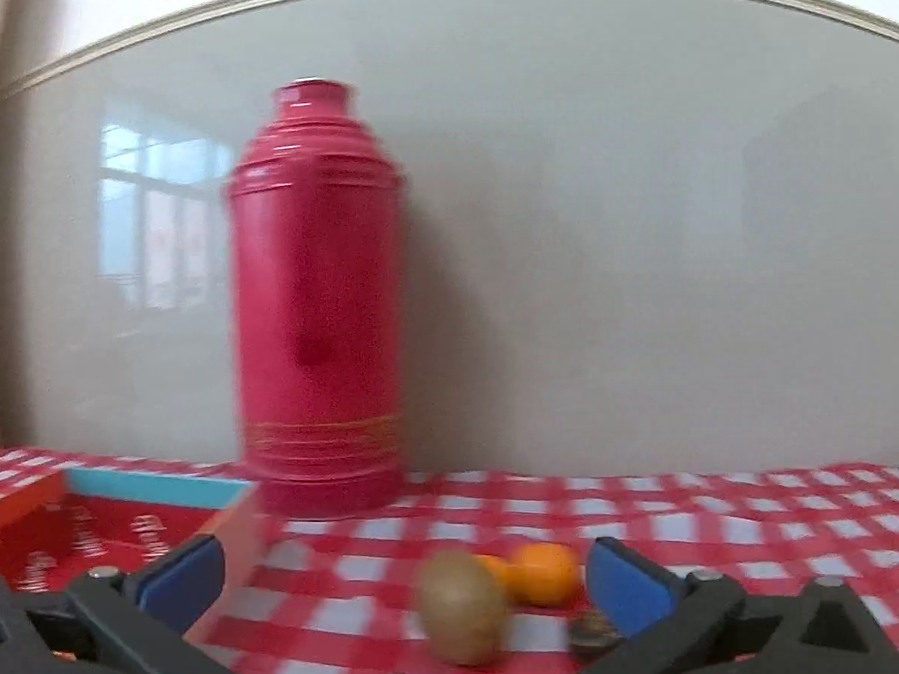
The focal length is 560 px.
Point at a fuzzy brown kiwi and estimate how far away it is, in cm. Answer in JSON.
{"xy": [461, 606], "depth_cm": 24.5}
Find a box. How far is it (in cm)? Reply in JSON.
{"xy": [7, 523], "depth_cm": 30.4}
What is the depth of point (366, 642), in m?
0.28
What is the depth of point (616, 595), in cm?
11.2
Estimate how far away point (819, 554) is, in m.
0.32
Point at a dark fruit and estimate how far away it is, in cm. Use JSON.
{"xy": [592, 632], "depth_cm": 24.5}
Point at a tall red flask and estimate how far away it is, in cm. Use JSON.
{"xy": [320, 304], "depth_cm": 40.4}
